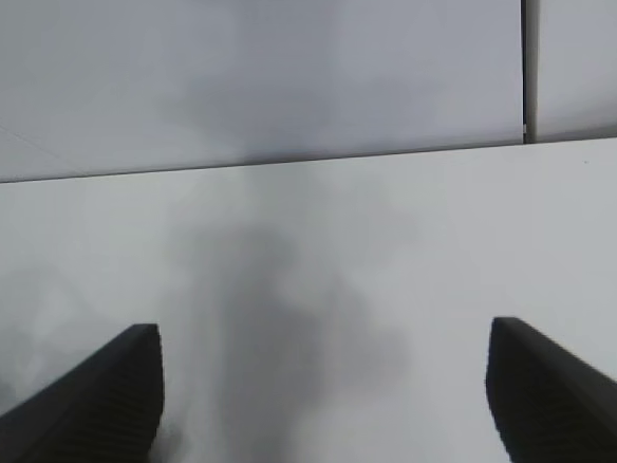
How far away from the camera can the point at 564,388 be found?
0.288 feet

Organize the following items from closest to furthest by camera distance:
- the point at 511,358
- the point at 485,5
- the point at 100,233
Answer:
the point at 511,358 → the point at 485,5 → the point at 100,233

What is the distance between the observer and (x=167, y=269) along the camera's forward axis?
50.5 cm

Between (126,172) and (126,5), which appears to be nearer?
(126,5)

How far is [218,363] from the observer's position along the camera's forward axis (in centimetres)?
45.0

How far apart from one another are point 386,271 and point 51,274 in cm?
33.6

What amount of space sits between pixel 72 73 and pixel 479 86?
1.133 ft

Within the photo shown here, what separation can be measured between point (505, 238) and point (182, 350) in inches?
11.39

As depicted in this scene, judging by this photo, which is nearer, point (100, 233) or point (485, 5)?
point (485, 5)

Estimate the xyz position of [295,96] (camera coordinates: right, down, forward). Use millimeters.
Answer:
(-12, -120, 466)

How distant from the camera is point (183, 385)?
0.447m

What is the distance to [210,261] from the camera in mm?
497

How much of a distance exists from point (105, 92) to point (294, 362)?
288 millimetres

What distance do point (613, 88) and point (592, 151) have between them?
0.054 meters

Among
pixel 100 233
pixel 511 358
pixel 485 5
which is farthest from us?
pixel 100 233

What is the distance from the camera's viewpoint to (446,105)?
468 mm

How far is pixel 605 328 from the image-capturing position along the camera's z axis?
38.8 cm

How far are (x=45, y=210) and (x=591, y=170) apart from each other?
53.8cm

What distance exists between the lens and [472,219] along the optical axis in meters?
0.451

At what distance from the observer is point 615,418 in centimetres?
7.7

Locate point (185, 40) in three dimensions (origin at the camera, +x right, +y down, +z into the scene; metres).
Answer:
(-0.096, -0.148, 0.409)

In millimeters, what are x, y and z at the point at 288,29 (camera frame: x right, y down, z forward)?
(-15, -152, 394)

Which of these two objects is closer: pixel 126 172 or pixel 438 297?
pixel 438 297
